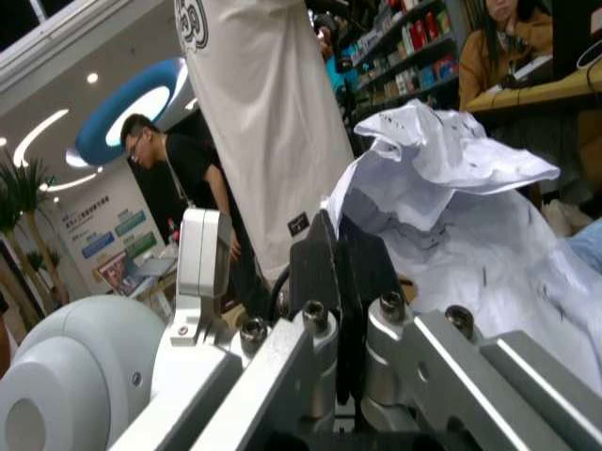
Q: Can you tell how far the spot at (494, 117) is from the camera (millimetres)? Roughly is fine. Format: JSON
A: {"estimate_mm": 1422}
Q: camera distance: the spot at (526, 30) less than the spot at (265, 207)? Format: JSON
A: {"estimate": false}
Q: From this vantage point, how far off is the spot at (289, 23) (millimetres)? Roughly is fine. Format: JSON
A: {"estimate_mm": 620}
